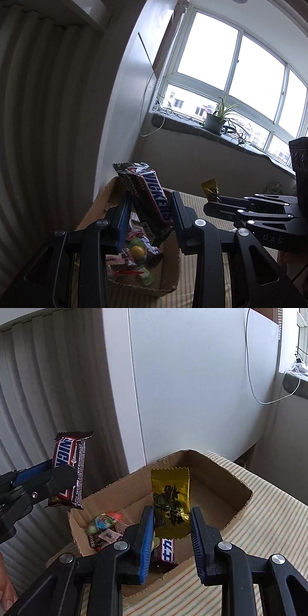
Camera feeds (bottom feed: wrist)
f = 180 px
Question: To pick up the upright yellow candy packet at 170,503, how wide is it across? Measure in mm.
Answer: 23 millimetres

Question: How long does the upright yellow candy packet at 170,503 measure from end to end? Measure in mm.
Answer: 49 millimetres

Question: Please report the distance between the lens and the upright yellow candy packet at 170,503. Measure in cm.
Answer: 11.3 centimetres

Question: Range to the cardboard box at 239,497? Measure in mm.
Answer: 291 millimetres

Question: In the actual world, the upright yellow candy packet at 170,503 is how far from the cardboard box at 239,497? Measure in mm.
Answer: 216 millimetres

